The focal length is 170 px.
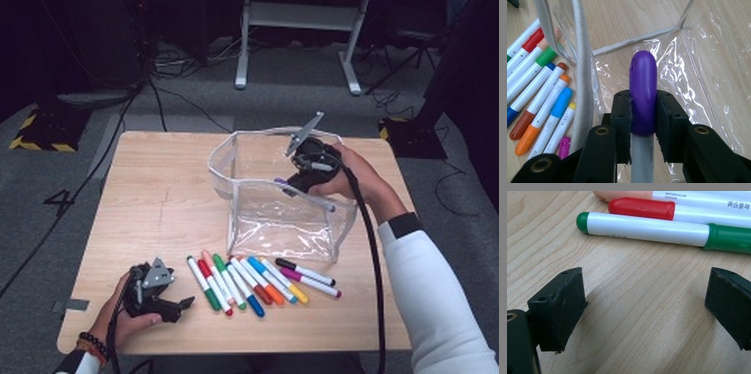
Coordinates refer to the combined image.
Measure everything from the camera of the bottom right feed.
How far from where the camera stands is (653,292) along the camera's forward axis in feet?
0.34

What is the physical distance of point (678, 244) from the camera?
0.12m

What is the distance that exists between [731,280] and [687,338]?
4.1 centimetres

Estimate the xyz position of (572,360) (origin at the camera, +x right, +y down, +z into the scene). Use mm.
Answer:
(-30, 41, 89)

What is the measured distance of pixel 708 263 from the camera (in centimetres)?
11.2

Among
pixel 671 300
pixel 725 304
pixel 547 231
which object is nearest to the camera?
pixel 725 304

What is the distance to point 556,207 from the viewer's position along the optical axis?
0.14 metres

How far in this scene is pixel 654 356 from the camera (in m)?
0.09

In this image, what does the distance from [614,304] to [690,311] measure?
0.05 meters

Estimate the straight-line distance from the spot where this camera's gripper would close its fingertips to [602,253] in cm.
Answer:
3.9

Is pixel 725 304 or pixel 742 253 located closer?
pixel 725 304

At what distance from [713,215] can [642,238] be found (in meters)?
0.05

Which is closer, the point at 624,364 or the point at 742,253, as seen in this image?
the point at 624,364

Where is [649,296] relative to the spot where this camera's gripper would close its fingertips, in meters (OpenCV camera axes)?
(-0.001, 0.007, -0.008)

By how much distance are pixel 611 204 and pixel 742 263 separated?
0.10 m

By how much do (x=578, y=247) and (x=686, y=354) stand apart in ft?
0.32

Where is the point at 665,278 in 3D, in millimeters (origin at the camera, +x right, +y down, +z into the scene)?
(24, -3, 108)

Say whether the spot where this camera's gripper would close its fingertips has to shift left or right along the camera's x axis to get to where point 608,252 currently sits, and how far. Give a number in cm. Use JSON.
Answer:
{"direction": "left", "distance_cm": 2.8}

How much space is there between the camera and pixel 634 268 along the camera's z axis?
0.11m

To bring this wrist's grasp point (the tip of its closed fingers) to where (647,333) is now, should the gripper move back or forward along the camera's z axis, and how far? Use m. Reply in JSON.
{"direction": "back", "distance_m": 0.018}

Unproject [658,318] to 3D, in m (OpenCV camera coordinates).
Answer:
(0.017, 0.021, 0.097)

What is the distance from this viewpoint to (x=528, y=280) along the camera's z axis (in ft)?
0.36

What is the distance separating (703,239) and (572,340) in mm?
101

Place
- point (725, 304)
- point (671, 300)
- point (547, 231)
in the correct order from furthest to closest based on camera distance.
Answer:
1. point (547, 231)
2. point (671, 300)
3. point (725, 304)

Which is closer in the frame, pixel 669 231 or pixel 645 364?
pixel 645 364

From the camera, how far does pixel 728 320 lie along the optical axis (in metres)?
0.07

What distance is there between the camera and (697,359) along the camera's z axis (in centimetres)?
8.7
